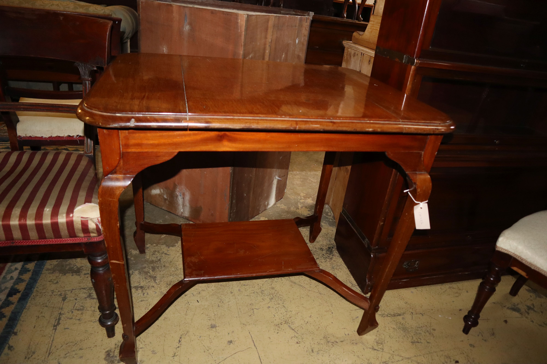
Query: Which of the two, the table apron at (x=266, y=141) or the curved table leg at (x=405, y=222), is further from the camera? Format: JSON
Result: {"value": "curved table leg"}
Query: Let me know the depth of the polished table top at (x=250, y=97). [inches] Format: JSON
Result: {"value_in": 40.6}
